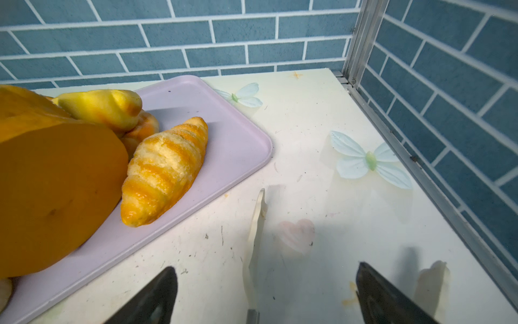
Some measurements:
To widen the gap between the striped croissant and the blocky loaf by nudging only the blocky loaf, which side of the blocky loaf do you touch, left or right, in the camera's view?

right

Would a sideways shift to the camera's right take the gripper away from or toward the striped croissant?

away from

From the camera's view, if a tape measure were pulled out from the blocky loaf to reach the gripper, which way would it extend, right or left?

right

